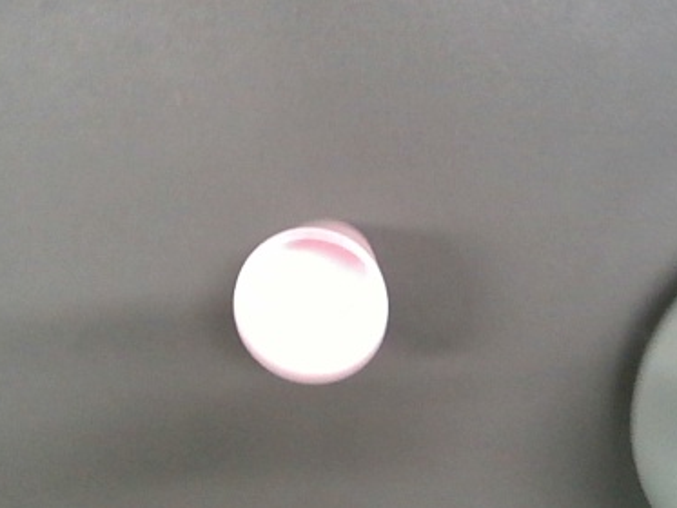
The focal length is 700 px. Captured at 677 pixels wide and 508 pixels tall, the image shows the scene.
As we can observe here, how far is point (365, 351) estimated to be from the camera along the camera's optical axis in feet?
1.161

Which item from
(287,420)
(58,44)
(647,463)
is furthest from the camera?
(287,420)

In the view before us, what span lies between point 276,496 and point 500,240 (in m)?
0.221

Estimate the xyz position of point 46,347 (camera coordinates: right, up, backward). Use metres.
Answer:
(-0.188, -0.060, -0.448)

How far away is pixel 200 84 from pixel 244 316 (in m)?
0.141

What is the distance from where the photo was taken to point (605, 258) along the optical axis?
1.339 feet

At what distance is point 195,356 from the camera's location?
441 millimetres

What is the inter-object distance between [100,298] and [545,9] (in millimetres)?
309

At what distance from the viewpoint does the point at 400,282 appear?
421mm

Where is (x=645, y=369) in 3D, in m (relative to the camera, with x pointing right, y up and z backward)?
(0.175, -0.066, -0.393)

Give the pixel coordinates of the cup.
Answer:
[311, 309]

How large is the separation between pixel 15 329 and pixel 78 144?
0.128 metres

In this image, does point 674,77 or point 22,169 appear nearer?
point 674,77

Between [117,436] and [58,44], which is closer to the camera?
[58,44]

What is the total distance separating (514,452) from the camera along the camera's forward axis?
1.432ft

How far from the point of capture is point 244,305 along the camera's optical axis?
361mm

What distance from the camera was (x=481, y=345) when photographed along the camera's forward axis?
0.424 meters

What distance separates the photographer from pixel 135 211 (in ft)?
1.397
